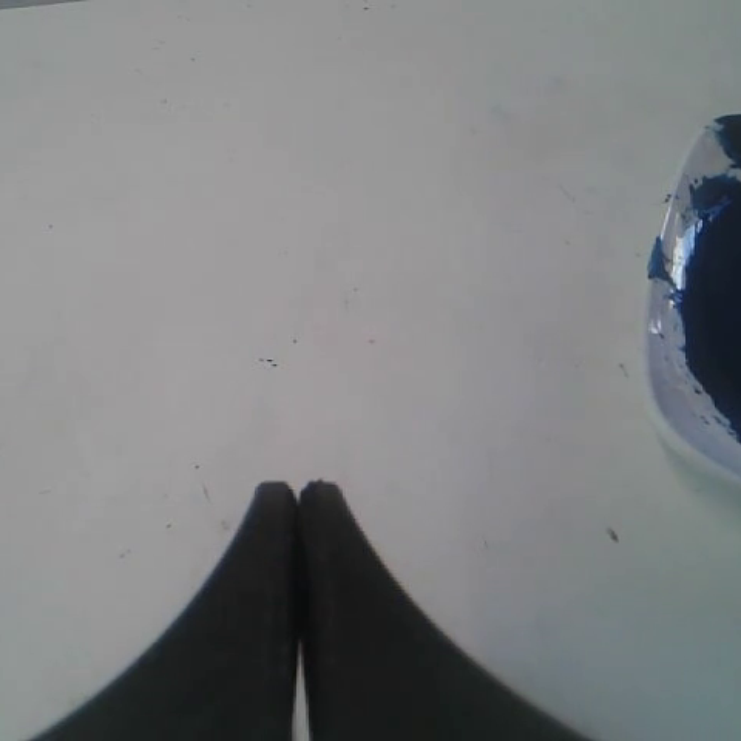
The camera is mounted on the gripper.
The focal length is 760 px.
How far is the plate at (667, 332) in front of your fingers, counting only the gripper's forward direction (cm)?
Measured along the approach axis, the fingertips are short of the plate at (667, 332) by 18 cm.

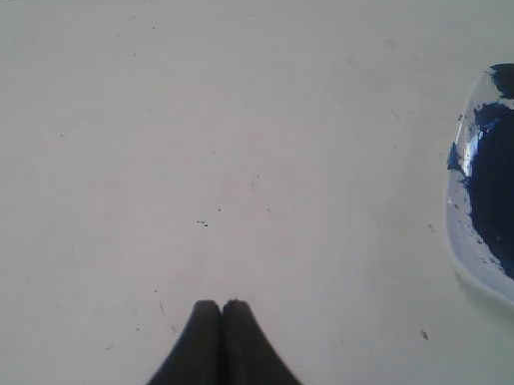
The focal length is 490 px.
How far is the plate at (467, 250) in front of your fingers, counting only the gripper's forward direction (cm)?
Measured along the approach axis, the fingertips are short of the plate at (467, 250) by 15 cm.

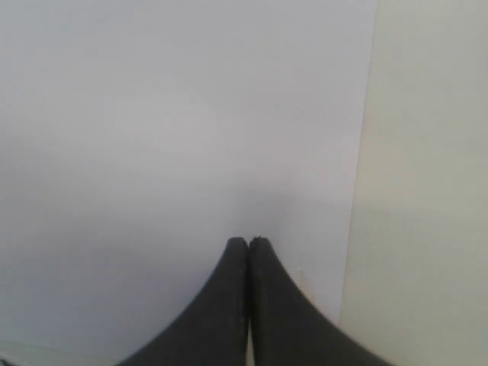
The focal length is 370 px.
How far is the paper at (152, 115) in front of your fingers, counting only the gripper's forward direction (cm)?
Measured along the approach axis, the fingertips are short of the paper at (152, 115) by 5 cm.

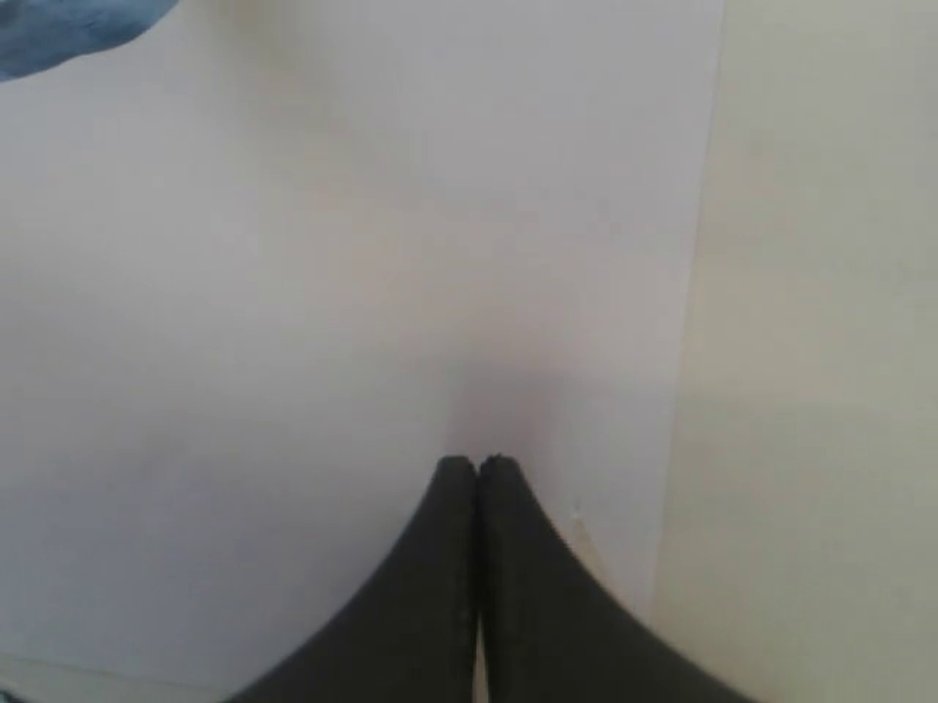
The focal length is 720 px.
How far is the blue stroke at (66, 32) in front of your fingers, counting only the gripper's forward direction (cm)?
Measured along the approach axis, the fingertips are short of the blue stroke at (66, 32) by 6 cm.

